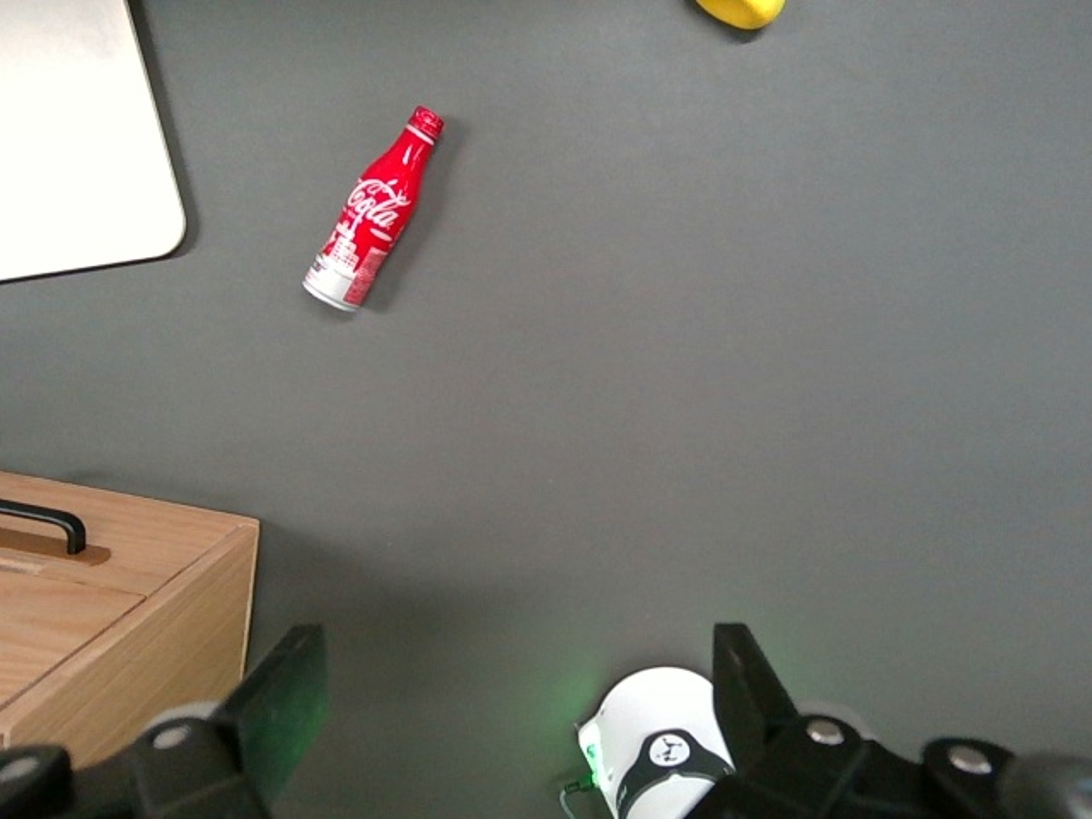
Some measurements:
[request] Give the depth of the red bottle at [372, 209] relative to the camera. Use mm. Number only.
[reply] 557
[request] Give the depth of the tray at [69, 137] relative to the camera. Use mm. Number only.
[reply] 592
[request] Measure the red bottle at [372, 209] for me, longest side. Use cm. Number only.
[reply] 19.0
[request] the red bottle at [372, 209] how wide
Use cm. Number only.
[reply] 5.2
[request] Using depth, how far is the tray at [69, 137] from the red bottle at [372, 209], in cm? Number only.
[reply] 29.9
